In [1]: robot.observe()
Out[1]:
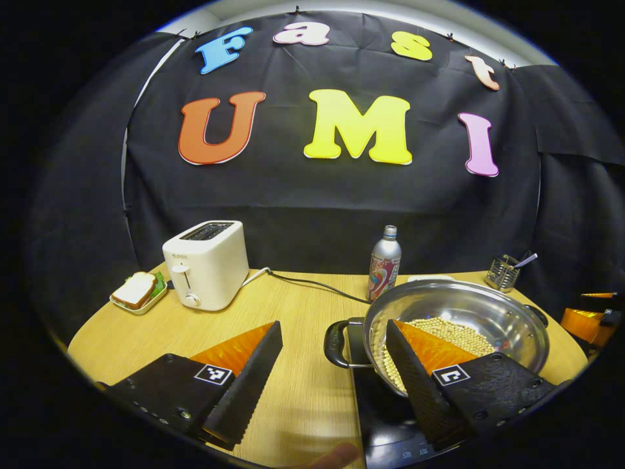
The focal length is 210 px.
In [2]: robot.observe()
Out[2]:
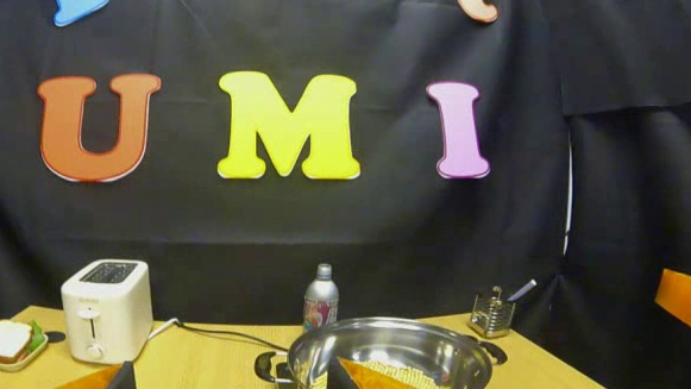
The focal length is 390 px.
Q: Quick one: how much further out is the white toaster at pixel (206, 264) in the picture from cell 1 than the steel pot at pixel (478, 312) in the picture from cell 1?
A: 10.0 cm
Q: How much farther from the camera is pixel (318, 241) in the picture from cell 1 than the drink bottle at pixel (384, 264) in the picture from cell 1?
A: 28.2 cm
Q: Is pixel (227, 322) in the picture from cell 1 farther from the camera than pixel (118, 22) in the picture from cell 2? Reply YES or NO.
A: NO
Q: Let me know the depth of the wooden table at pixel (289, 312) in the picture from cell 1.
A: 39.4 cm
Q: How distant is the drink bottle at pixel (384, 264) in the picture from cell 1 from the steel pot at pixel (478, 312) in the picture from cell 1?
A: 21.4 cm
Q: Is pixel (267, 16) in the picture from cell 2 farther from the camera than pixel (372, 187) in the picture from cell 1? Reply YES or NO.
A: YES
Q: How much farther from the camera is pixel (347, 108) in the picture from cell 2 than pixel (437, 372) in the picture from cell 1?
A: 87.9 cm
